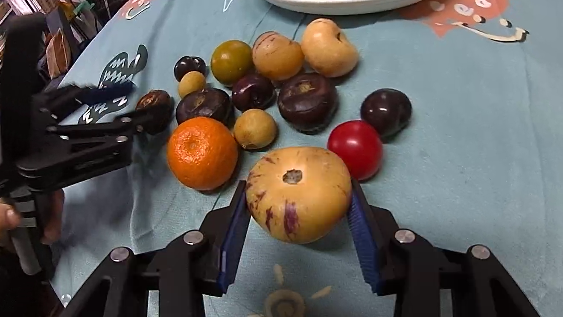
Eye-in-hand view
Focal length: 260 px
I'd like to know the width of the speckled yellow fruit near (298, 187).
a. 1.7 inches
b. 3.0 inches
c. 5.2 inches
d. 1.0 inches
a.

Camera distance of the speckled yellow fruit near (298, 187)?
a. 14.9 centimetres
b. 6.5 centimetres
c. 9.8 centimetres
c.

